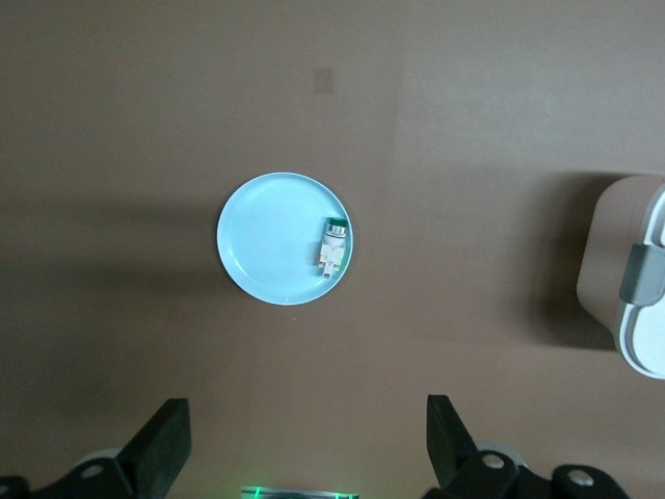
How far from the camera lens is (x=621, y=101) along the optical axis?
0.515 m

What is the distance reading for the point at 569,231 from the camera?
0.558 meters

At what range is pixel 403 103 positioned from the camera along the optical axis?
0.519 m

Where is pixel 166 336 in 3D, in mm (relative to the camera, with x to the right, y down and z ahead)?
(-255, 125, 605)

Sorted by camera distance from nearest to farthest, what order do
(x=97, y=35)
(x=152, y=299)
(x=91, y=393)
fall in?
(x=97, y=35) → (x=152, y=299) → (x=91, y=393)

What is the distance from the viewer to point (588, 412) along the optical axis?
62.8 centimetres

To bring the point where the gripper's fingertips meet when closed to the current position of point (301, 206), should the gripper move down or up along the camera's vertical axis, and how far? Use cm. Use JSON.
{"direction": "up", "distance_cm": 12.7}

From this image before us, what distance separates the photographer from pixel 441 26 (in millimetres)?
496

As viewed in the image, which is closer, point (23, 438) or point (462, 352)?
point (462, 352)

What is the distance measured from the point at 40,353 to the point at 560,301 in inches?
31.04

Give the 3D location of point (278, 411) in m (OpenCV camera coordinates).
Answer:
(-0.090, 0.249, 0.635)

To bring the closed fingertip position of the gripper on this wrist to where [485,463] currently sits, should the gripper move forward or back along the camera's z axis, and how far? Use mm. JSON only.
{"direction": "back", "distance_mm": 60}

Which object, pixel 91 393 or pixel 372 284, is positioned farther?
pixel 91 393

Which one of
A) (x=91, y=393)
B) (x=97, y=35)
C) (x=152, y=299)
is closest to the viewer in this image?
(x=97, y=35)

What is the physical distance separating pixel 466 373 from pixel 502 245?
0.669ft

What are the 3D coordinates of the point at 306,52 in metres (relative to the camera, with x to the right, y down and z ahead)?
(-0.038, -0.254, 0.505)

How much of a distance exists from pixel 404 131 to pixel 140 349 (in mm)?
502

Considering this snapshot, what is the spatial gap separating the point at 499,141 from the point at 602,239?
180 mm

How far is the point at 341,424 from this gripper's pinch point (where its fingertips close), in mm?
520

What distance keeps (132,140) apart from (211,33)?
0.570ft

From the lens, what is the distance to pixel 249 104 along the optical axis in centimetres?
52.2

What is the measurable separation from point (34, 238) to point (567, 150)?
0.748 m

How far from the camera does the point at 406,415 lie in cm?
63.4

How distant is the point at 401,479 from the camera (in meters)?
0.664

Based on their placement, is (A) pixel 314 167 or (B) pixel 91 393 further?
(B) pixel 91 393

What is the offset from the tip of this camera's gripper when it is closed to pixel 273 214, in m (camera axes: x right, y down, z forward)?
(-0.075, -0.116, 0.390)

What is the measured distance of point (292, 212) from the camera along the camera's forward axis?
1.817 feet
